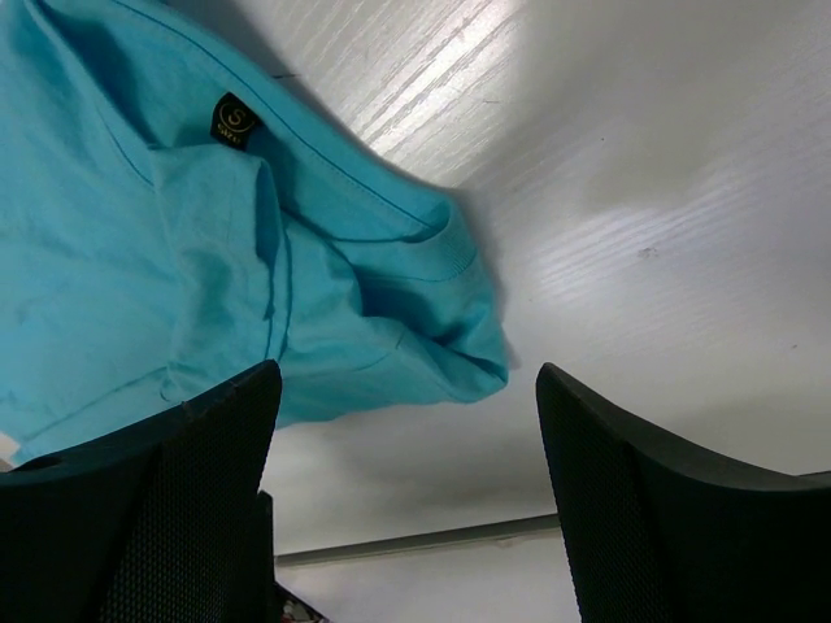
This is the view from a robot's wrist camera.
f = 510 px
Question: Is the gripper going to be short of the cloth located at (117, 327) even after moving 6 cm in the direction it points? Yes or no?
Answer: yes

Question: Which way, and how far, should the hand shift sideways to be centered on the cloth located at (117, 327), in centimeters? Just the number. Use signs: + is right.
Answer: -19.3

